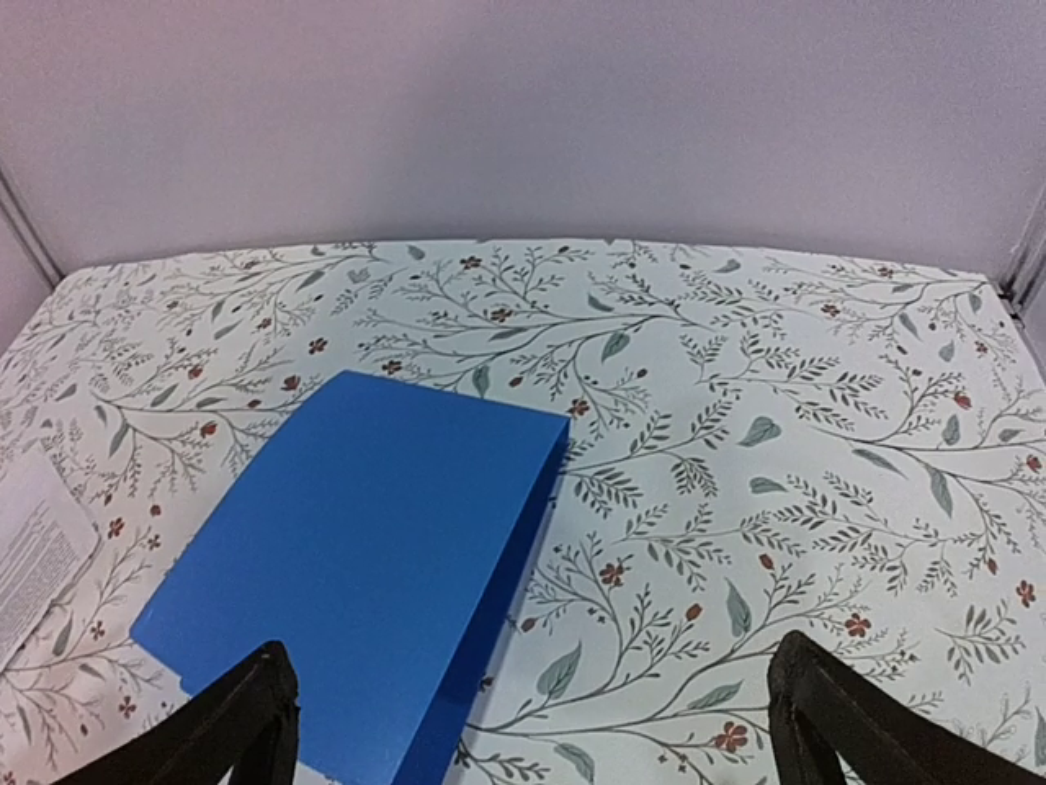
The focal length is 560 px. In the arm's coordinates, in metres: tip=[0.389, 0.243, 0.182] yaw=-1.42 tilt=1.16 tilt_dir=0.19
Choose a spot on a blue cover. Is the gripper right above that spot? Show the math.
Blue cover: pixel (368, 543)
Spot straight below the gripper: (570, 748)
Error right in the picture ~ -0.088 m
Error up in the picture ~ 0.089 m
Picture right, in the arm's axes = (cos(yaw), sin(yaw)) = (cos(-1.42), sin(-1.42)) = (0.150, -0.989)
Picture up, in the arm's axes = (-sin(yaw), cos(yaw)) = (0.989, 0.150)
Move = error right * picture right + error up * picture up = -0.088 * (0.150, -0.989) + 0.089 * (0.989, 0.150) = (0.075, 0.100) m
New position = tip + move = (0.389, 0.243) + (0.075, 0.100) = (0.464, 0.343) m
Length of the move = sqrt(0.075**2 + 0.100**2) = 0.125 m
Lined up (within 0.02 m)? 0.125 >= 0.02, so no
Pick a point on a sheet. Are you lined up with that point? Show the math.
Sheet: pixel (811, 432)
Spot straight below the gripper: (570, 748)
Error right in the picture ~ 0.164 m
Error up in the picture ~ 0.169 m
Picture right, in the arm's axes = (cos(yaw), sin(yaw)) = (cos(-1.42), sin(-1.42)) = (0.150, -0.989)
Picture up, in the arm's axes = (-sin(yaw), cos(yaw)) = (0.989, 0.150)
Move = error right * picture right + error up * picture up = 0.164 * (0.150, -0.989) + 0.169 * (0.989, 0.150) = (0.192, -0.137) m
New position = tip + move = (0.389, 0.243) + (0.192, -0.137) = (0.581, 0.106) m
Length of the move = sqrt(0.192**2 + (-0.137)**2) = 0.236 m
Lined up (within 0.02 m)? 0.236 >= 0.02, so no
